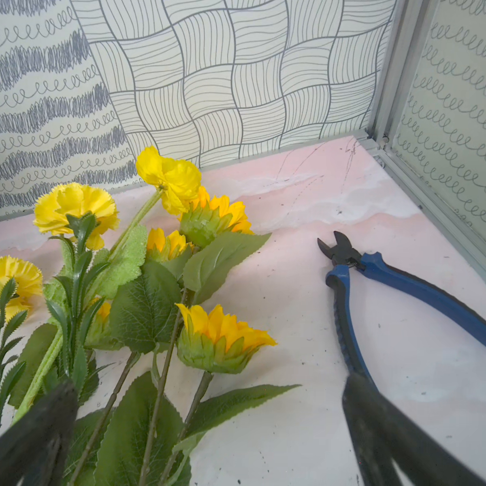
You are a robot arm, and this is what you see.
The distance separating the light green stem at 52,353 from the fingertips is 0.17 m.
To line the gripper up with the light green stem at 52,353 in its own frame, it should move 0.12 m left and 0.08 m down.
